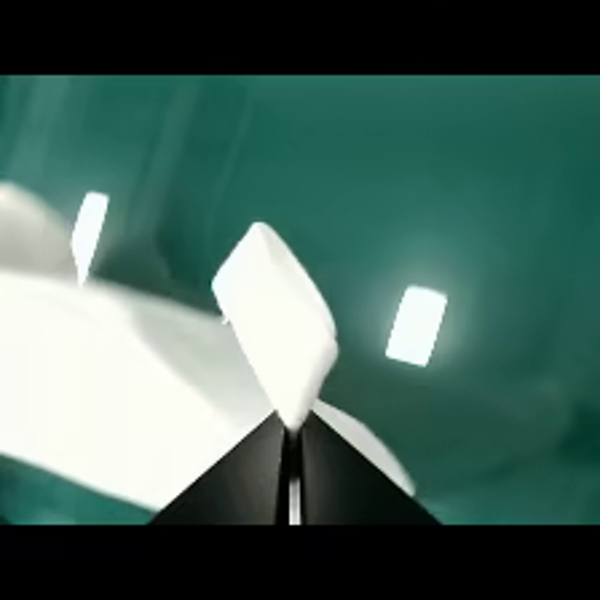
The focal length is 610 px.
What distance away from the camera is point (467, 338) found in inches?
16.76

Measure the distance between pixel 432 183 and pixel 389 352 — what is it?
0.413 feet

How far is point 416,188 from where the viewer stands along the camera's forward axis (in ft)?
1.47

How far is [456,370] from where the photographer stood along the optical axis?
16.83 inches

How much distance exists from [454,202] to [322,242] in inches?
4.00

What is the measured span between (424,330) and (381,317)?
0.109 feet

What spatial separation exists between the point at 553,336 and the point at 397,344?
0.10m

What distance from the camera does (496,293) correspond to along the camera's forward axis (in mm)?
418

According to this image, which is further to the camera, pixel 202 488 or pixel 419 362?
pixel 419 362

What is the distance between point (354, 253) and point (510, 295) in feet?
0.38

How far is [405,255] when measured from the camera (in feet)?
1.48

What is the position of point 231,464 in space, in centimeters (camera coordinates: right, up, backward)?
(-0.6, -2.8, -12.8)

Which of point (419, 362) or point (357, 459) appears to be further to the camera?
point (419, 362)

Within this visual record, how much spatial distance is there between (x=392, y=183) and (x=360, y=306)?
0.10 metres

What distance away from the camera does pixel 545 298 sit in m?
0.40

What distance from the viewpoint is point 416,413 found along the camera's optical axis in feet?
1.44

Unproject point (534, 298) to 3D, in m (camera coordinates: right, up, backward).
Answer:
(0.181, 0.023, -0.406)

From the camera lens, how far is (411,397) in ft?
1.45

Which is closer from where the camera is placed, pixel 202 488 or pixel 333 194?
pixel 202 488

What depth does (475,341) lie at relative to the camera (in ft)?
1.39

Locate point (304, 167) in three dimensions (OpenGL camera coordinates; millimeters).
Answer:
(35, 133, -493)
